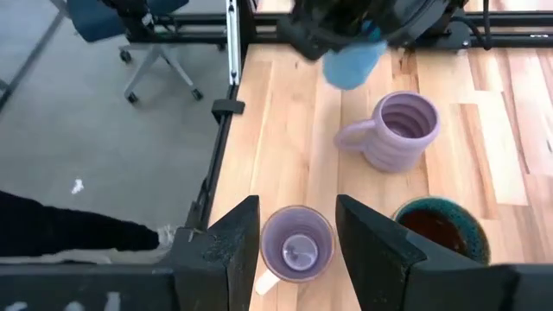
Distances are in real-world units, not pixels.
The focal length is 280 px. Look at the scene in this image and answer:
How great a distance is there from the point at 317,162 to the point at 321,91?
0.15m

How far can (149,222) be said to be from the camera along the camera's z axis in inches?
51.63

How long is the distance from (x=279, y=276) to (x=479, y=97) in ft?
1.51

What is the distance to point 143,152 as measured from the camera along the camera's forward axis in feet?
4.87

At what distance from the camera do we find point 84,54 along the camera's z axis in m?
1.86

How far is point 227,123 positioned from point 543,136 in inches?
20.50

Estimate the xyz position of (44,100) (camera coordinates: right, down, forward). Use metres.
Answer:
(-1.421, -0.349, 1.720)

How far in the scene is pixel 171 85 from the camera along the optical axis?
1.67 m

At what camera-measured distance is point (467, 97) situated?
488 millimetres

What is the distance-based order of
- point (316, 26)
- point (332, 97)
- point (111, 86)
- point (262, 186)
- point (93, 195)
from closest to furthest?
point (316, 26), point (262, 186), point (332, 97), point (93, 195), point (111, 86)

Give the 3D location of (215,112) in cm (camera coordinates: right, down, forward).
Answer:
(-11.0, -8.3, 53.0)

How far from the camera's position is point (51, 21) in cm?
206.4

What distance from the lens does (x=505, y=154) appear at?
0.44 metres

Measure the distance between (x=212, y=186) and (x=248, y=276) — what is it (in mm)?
395

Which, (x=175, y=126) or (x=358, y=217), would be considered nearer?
(x=358, y=217)

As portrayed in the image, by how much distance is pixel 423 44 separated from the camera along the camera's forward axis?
20.79 inches

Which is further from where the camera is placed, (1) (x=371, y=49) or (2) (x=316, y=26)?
(1) (x=371, y=49)
